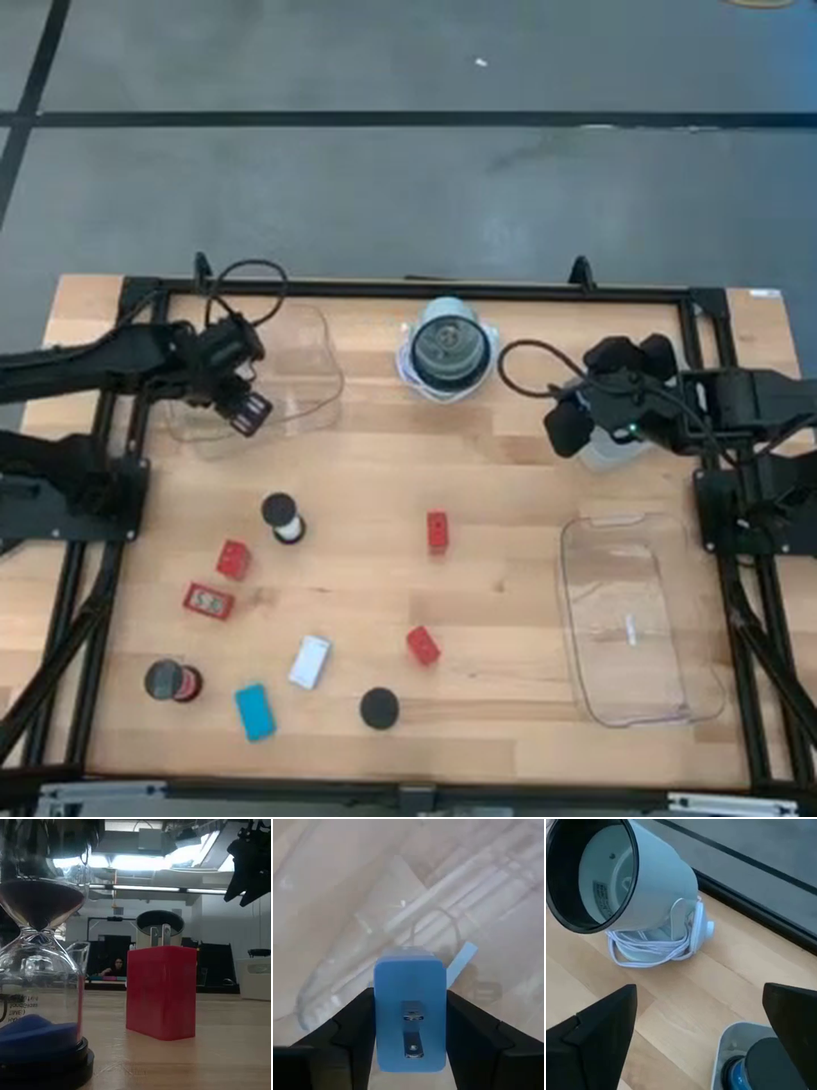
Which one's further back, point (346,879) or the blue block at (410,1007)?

Point (346,879), it's more distant.

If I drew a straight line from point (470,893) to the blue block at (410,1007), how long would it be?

It's about 4.8in.

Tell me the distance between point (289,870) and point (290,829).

Somewhere around 1.4in.

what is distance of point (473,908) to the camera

Approximately 7.2in.

